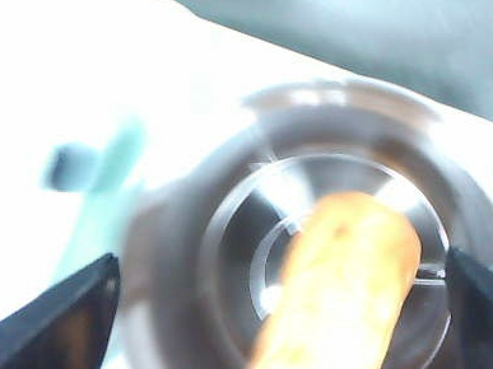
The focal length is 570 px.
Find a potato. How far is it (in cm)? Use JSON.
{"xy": [352, 261], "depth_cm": 18.6}
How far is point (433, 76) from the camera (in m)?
0.338
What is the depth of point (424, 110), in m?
0.217
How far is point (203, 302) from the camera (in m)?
0.233
